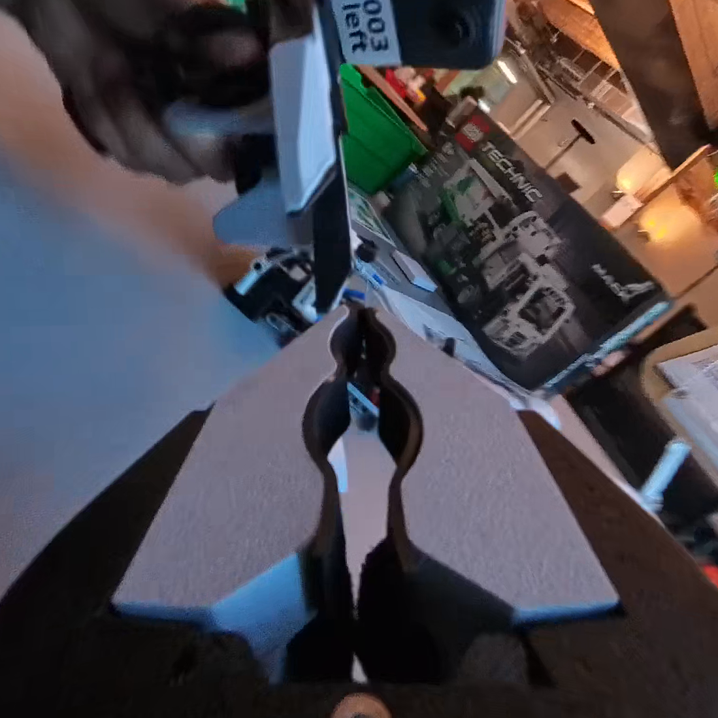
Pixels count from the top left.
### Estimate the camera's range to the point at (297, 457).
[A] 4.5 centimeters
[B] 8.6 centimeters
[B]

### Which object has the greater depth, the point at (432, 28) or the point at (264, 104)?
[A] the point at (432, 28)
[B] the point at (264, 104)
[A]

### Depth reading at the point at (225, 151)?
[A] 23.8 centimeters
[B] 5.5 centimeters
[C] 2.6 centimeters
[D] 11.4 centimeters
[A]

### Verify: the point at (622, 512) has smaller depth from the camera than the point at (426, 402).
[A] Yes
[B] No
[A]

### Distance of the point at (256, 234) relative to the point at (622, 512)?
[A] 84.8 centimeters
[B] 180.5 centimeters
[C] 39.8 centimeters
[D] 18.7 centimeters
[D]

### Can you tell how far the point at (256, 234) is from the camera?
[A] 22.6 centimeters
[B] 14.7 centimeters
[A]

